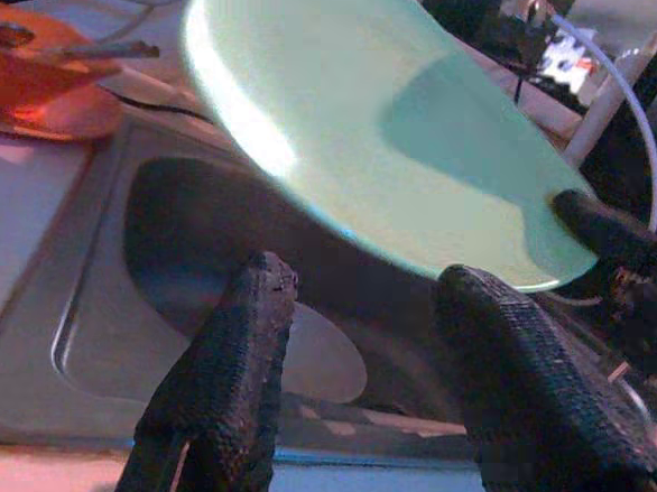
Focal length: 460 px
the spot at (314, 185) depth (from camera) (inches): 5.8
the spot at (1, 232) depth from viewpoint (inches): 8.7
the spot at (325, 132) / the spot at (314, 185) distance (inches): 1.5
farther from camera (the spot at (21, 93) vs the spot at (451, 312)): spot at (21, 93)
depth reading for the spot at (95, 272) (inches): 9.0
